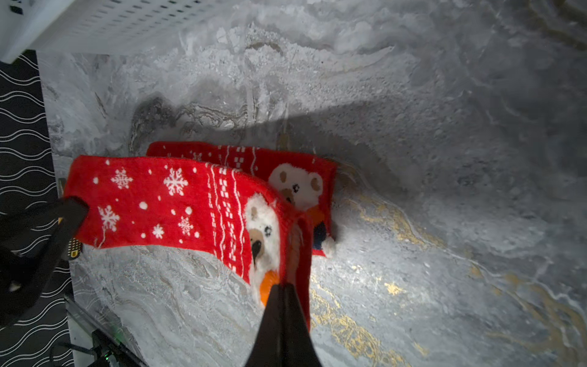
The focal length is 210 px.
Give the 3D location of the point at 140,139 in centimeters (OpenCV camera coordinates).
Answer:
(-19.4, -5.1, 27.4)

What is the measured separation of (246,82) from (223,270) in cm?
17.9

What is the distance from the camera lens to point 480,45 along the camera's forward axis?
4.21 inches

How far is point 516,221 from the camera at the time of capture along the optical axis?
0.107 meters

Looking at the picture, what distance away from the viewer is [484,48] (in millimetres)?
106

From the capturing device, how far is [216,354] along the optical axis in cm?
24.8

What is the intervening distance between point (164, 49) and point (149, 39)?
2.2 centimetres

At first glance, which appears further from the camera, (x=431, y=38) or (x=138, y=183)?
(x=138, y=183)

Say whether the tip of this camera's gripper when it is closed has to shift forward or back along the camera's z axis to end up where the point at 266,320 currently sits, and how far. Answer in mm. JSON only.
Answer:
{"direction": "back", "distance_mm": 24}

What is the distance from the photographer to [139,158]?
192 mm

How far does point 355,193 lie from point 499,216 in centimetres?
7.5

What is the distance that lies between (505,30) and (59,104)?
0.626 metres

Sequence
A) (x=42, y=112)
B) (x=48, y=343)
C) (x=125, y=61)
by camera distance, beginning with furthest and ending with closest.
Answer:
(x=48, y=343)
(x=42, y=112)
(x=125, y=61)

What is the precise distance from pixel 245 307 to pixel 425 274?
0.551 feet

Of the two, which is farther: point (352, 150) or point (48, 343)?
point (48, 343)

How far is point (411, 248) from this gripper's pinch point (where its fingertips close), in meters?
0.090

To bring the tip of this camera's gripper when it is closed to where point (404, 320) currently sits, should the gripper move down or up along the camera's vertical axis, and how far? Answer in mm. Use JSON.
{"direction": "down", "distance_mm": 38}

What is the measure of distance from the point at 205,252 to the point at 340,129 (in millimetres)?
193

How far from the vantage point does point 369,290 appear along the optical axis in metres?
0.149

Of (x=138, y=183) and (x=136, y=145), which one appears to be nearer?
(x=138, y=183)

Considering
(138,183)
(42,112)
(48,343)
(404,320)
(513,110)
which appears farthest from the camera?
(48,343)

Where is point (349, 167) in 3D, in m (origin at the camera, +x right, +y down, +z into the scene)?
(0.045, -0.009, 0.146)

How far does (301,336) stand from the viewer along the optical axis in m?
0.065

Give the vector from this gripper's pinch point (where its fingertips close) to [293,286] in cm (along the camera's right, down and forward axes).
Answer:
(0.3, -0.7, -0.4)

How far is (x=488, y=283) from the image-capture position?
0.380 ft

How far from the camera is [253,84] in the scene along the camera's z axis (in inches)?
7.03

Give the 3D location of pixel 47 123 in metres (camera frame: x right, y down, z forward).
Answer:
(-0.581, -0.129, 0.498)
